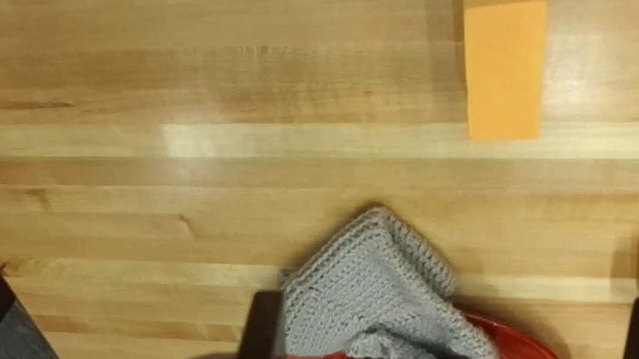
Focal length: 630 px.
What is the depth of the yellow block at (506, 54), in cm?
29.1
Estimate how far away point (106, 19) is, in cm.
35.3
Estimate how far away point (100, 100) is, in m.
0.39
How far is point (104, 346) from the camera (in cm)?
58.8
